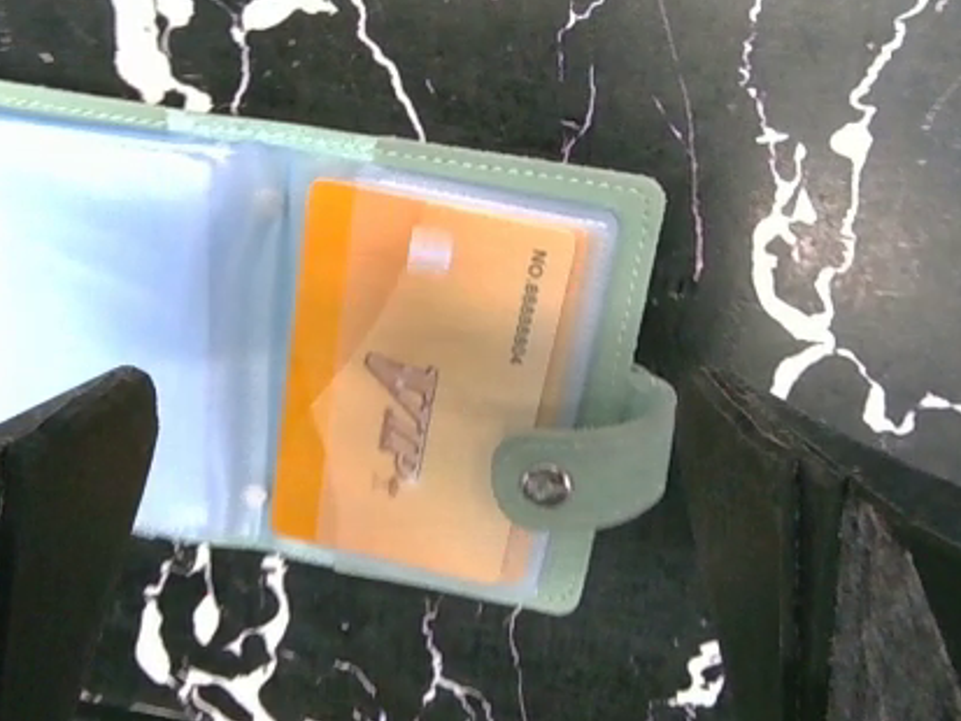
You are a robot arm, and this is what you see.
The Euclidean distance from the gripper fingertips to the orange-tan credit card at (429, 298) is 3.9 cm.
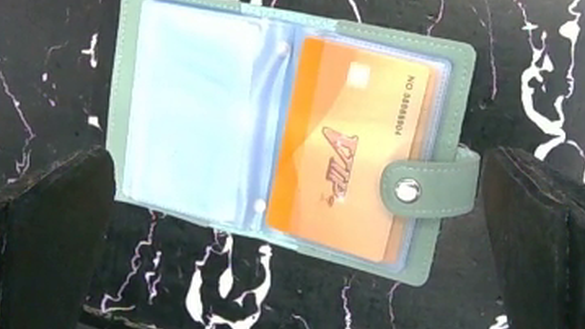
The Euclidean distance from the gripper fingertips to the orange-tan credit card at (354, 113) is 11.6 cm.
